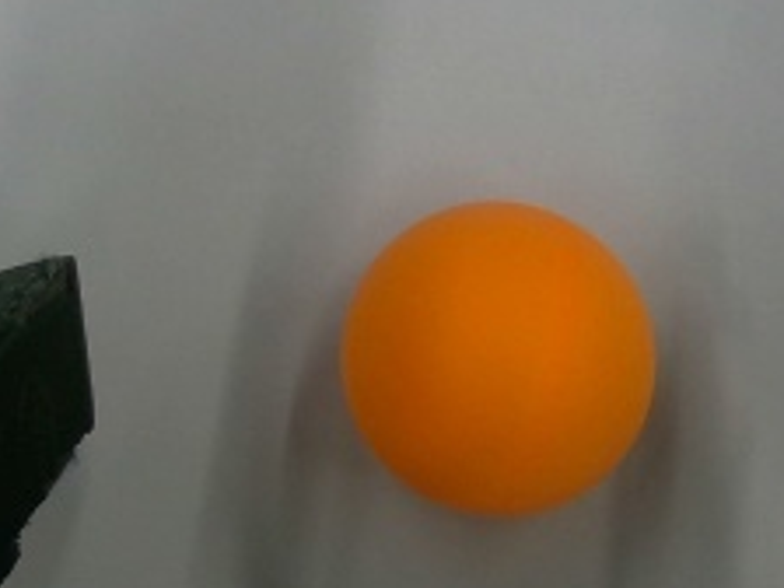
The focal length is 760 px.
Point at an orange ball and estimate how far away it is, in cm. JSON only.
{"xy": [498, 348], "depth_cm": 8.9}
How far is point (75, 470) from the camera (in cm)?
13.0
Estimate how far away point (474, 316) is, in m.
0.091
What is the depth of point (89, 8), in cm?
14.6
